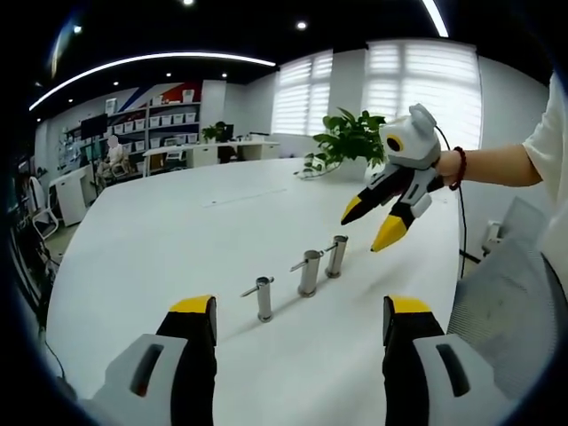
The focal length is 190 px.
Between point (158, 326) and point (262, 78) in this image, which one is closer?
point (158, 326)

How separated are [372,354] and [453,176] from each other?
0.254 meters

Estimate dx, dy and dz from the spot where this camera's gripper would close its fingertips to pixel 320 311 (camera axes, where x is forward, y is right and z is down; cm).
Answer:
(9.7, 2.6, 6.1)

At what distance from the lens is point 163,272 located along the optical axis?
23.0 cm

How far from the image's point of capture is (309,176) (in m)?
0.866

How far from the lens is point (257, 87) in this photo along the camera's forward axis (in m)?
4.267

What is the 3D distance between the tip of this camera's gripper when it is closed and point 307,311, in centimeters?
11.4

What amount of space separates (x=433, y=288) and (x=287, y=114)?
4.159m

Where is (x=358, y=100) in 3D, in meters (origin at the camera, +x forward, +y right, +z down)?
(2.343, 0.938, -1.753)

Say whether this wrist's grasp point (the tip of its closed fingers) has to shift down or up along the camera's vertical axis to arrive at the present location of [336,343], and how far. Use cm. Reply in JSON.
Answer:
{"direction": "down", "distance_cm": 8.2}

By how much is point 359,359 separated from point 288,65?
4.808 m

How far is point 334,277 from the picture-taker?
0.893ft

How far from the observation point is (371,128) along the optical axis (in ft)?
2.565

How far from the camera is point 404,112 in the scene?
6.306 ft

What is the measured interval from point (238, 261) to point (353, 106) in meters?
2.956

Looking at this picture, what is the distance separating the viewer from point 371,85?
213.8 cm

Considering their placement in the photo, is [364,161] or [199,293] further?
[364,161]

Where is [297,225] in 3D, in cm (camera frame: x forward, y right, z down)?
(41.8, 0.2, 2.1)

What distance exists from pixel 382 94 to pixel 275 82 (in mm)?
2847

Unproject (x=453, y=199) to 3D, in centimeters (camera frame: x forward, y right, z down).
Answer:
(90.3, 101.2, -11.1)

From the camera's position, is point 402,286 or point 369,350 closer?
point 369,350

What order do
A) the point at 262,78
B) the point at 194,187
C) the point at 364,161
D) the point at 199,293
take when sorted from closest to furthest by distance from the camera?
the point at 199,293
the point at 194,187
the point at 364,161
the point at 262,78

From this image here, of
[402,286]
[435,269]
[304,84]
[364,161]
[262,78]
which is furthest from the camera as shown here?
[262,78]

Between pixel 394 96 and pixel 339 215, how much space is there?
252.2 centimetres

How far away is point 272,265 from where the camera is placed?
0.944ft

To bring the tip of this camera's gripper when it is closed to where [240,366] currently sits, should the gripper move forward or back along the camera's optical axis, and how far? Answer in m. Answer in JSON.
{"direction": "forward", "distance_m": 0.019}

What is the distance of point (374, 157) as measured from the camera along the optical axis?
791 millimetres
